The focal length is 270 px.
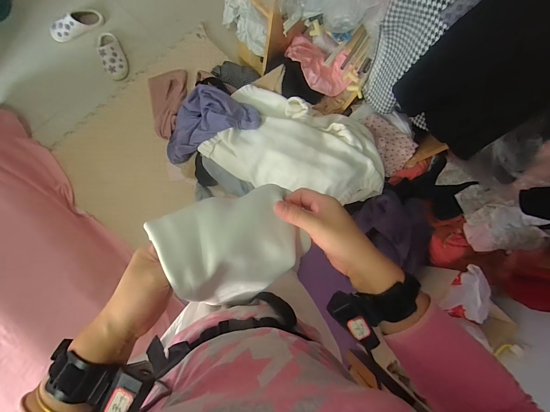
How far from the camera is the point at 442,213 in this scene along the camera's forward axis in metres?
1.46

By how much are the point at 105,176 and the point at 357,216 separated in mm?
1292

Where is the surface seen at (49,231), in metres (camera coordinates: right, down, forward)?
(-0.893, 0.103, 1.088)

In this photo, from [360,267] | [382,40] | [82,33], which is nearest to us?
[360,267]

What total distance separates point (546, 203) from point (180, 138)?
1587 mm

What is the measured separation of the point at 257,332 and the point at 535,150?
3.599ft

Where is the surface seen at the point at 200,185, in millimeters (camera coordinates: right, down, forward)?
(-378, -104, 1386)

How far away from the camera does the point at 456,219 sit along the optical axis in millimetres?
1404

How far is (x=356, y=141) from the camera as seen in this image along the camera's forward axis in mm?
1249

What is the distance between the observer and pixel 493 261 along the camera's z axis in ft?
4.45

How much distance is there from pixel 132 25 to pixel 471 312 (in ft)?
7.22

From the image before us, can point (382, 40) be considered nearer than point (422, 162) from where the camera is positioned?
Yes

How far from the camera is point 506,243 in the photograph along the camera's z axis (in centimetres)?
133.3

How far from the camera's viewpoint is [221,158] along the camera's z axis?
129.6cm

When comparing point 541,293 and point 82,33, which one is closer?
point 541,293

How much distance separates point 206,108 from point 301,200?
1092mm

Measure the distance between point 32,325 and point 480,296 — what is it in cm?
161.5

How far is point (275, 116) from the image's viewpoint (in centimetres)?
128.6

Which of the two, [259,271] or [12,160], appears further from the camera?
[12,160]

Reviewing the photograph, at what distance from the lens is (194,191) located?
1401mm

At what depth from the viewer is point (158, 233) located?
284 mm

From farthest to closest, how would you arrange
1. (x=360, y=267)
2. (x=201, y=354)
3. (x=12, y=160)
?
(x=12, y=160) > (x=201, y=354) > (x=360, y=267)

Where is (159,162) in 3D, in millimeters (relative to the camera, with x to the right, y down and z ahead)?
(-600, -227, 1425)
